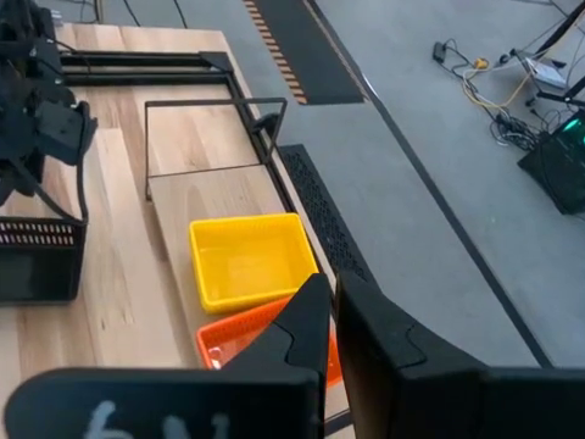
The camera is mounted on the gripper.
1. What distance separates the point at (283,37) from the camera?
2.67m.
2. Tell me how far into the scene the point at (227,345) sits, measured from the camera.
0.51m.
3. What's the distance between the point at (227,345) and the point at (198,92)?
0.53m.
4. Is the point at (183,107) set back farther from the camera than the point at (533,295)?
No.
5. camera distance: the point at (198,92) less than the point at (414,146)?
Yes.
6. Measure the point at (414,146) to the point at (183,107), straight line.
1.93m.
7. what's the real distance the point at (501,128) to the point at (533,295)
1.37m.
8. camera to the point at (501,128) distance pls
2.86m.
